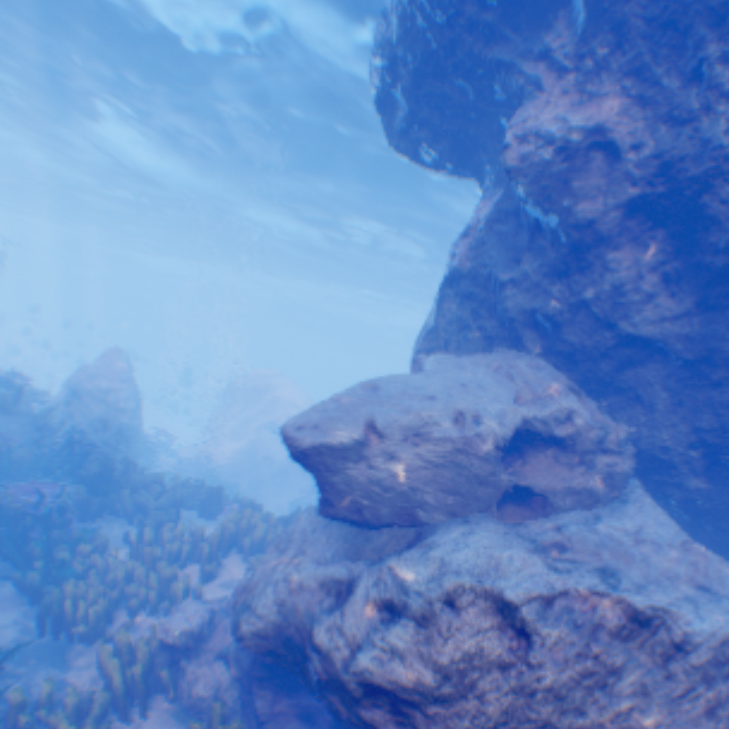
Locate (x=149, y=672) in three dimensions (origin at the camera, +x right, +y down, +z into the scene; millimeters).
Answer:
(-2657, 3945, 9834)

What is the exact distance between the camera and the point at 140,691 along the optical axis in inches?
371

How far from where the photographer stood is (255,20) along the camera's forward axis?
63.2ft

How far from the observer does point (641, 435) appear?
956cm

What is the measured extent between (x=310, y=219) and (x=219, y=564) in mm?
24977

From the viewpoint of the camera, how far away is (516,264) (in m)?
9.89

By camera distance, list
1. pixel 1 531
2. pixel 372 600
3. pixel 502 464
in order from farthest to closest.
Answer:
pixel 1 531 > pixel 502 464 > pixel 372 600

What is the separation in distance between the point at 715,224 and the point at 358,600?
542 cm

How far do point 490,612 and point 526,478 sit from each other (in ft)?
9.27

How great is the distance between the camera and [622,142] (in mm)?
8427

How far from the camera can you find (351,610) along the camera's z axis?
22.4ft

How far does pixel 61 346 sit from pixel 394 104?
55808 mm

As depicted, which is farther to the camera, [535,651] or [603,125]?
[603,125]

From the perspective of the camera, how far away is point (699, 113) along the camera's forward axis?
311 inches

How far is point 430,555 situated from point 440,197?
2271 cm

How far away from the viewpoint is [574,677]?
19.6ft

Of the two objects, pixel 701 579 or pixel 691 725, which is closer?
pixel 691 725

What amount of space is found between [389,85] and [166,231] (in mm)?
39572

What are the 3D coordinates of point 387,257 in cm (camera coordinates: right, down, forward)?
(144, -519, 3998)

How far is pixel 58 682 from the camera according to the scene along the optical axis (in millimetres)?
10042

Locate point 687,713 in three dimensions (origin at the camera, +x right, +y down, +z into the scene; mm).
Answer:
(2809, 3045, 6058)

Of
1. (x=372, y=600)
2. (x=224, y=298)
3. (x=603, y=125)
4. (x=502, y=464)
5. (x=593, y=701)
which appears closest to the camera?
(x=593, y=701)

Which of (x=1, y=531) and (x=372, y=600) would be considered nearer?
(x=372, y=600)
